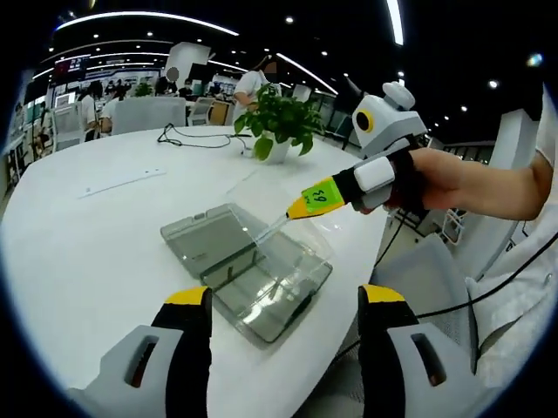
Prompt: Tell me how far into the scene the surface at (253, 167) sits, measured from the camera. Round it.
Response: The camera sees the surface at (253, 167) at a depth of 25 in.

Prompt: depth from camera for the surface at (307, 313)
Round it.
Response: Measured from the camera, the surface at (307, 313) is 9 in away.

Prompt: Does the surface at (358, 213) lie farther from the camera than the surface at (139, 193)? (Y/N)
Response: Y

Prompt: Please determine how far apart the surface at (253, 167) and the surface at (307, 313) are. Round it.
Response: The distance from the surface at (253, 167) to the surface at (307, 313) is 20 in.

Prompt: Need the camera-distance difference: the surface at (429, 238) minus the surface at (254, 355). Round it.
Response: Seen from the camera, the surface at (429, 238) lies further off than the surface at (254, 355) by about 4 in.

